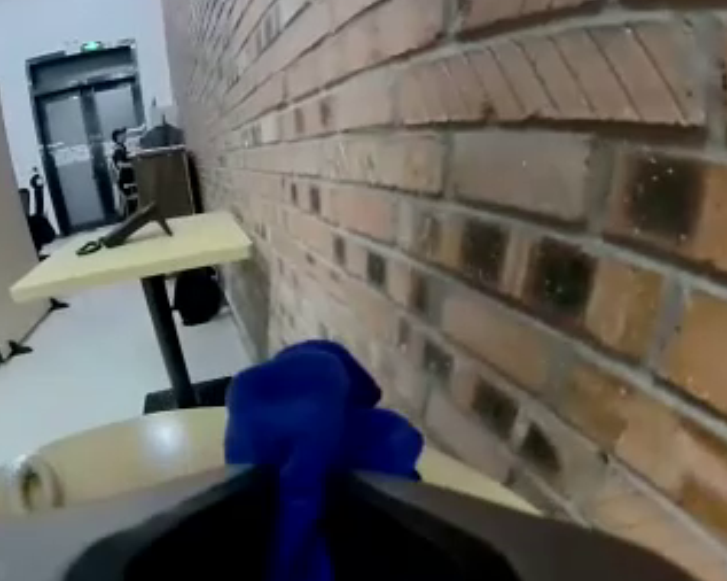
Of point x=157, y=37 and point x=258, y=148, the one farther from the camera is point x=157, y=37.
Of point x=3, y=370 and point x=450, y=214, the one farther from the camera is point x=3, y=370.
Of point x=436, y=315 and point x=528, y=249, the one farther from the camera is point x=436, y=315.
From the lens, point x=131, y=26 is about 385.2 cm away.
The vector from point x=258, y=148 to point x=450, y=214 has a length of 63.2 cm.
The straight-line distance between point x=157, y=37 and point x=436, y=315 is 634.2 cm.
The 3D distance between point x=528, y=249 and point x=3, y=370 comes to 242.3 cm.
